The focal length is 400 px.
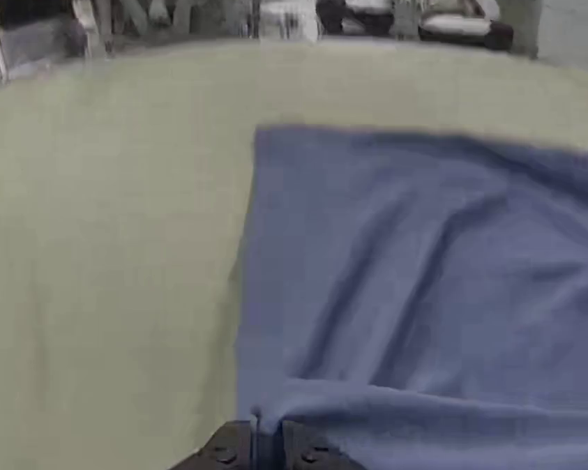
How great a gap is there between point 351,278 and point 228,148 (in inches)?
9.78

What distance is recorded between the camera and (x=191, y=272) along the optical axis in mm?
285

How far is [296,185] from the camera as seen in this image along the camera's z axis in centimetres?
37.2

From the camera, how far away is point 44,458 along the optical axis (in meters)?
0.16

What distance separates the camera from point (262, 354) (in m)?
0.23

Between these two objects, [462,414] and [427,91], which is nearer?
[462,414]

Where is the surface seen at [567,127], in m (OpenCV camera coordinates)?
(0.445, -0.178, 0.539)

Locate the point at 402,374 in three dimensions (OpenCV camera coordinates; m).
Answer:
(0.061, 0.077, 0.209)

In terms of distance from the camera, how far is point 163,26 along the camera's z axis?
1047 millimetres

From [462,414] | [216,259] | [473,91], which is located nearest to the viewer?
[462,414]

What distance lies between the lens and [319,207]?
0.34m

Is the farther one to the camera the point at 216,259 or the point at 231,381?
the point at 216,259

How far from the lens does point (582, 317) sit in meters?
0.23

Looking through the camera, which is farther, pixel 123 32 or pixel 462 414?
pixel 123 32

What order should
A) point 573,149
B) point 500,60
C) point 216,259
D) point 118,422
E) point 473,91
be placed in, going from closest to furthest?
point 118,422, point 216,259, point 573,149, point 473,91, point 500,60

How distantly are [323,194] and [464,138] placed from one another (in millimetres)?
201

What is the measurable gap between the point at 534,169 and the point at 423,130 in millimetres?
157

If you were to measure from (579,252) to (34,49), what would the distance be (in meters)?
1.68

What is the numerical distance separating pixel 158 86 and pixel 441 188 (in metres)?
0.54

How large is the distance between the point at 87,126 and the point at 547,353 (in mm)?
619

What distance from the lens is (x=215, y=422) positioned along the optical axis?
0.630ft

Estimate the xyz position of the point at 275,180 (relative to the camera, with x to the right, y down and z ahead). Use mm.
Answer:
(-18, -52, 379)

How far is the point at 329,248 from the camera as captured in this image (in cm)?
29.4
